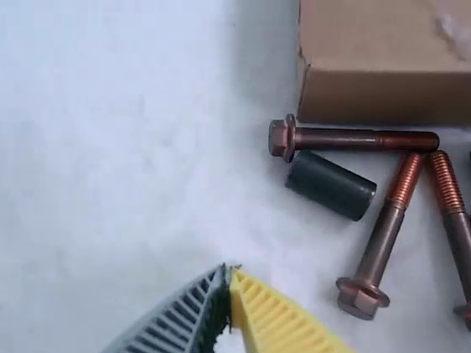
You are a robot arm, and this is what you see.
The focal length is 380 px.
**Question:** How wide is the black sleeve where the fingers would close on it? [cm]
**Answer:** about 1.7 centimetres

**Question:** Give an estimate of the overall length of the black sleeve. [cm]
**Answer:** about 3.5 centimetres

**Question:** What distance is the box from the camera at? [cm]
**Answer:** about 14.8 centimetres

